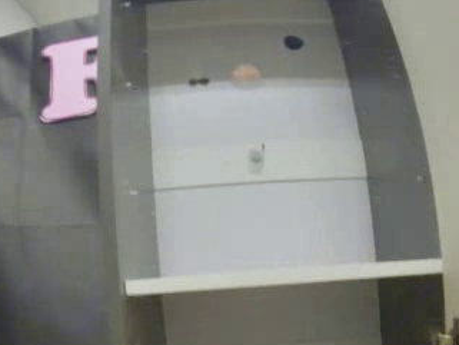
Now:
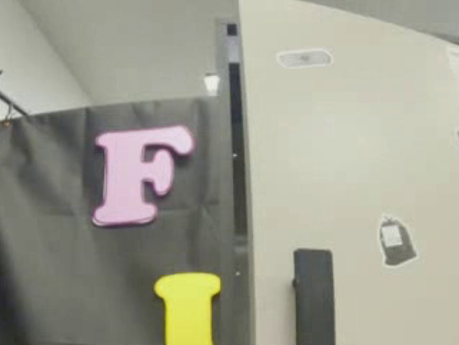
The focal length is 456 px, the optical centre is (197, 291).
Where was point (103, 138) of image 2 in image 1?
[48, 49]
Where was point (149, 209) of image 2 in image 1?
[92, 102]
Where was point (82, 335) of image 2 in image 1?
[31, 220]
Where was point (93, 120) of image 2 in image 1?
[39, 37]
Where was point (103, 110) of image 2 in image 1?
[48, 28]
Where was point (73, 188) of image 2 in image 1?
[22, 94]
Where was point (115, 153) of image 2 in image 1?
[59, 61]
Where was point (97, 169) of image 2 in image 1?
[44, 75]
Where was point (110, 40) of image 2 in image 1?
out of view
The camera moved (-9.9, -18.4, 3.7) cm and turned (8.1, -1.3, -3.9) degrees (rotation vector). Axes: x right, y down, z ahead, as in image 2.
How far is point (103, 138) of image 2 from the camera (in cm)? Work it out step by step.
Same point in image 1: (48, 49)
Lens distortion: too large to triangulate
Depth ≈ 120.6 cm
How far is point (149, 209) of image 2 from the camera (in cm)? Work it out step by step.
Same point in image 1: (92, 102)
Lens distortion: too large to triangulate
Depth ≈ 113.6 cm
